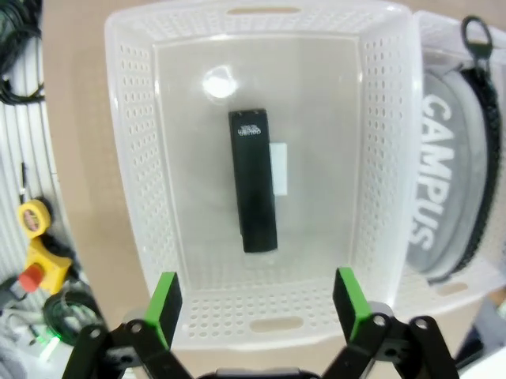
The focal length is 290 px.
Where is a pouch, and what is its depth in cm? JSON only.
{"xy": [446, 204], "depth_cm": 22.2}
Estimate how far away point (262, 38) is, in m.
0.223
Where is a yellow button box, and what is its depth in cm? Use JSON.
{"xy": [35, 253], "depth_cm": 37.0}
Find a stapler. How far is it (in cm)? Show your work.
Location: (253, 181)
Opposite edges: (247, 110), (260, 251)
Size in pixels = sqrt((260 - 247)**2 + (251 - 110)**2) = 142 px
True size ~ 11.2 cm
Depth = focal length * true size / size in pixels = 290 * 11.2 / 142 = 22.9 cm
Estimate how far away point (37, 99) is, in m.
0.336
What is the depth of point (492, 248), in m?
0.286
